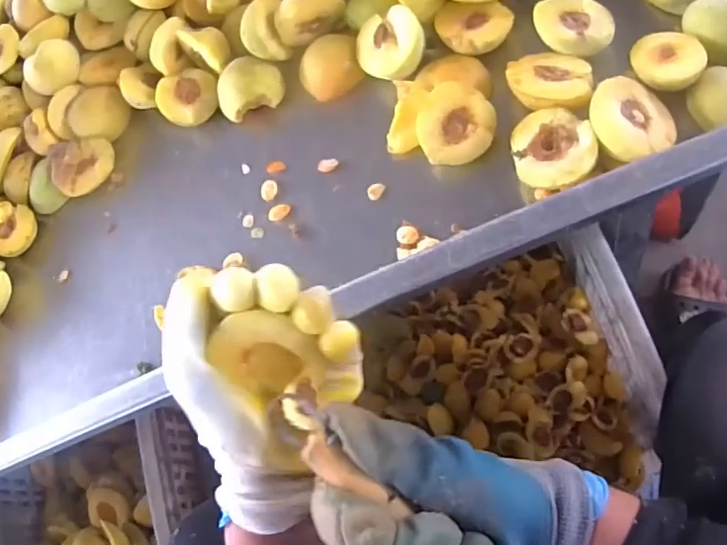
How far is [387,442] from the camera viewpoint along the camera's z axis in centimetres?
26.1

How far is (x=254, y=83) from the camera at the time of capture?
1.603 ft

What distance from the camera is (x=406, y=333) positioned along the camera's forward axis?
0.661 meters

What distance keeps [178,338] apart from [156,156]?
29.6 cm

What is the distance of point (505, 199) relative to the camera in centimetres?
41.8

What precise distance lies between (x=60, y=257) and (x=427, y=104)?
38.3cm

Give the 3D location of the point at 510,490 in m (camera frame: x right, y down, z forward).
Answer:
(0.066, 0.095, 0.252)

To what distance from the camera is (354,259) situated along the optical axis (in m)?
0.434

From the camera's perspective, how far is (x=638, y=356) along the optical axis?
482 millimetres

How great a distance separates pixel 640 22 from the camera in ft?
1.431

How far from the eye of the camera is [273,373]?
324 millimetres

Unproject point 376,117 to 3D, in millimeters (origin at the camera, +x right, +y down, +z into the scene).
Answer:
(11, -123, 473)

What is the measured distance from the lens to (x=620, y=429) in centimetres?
58.3

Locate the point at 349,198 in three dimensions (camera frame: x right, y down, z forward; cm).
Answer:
(-1.0, -5.5, 45.4)
